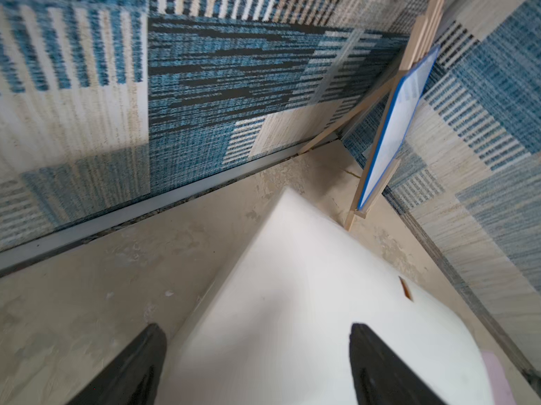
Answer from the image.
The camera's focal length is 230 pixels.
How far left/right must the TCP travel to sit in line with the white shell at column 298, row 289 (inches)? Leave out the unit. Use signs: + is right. 0.8
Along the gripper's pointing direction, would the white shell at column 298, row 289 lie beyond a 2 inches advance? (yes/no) no
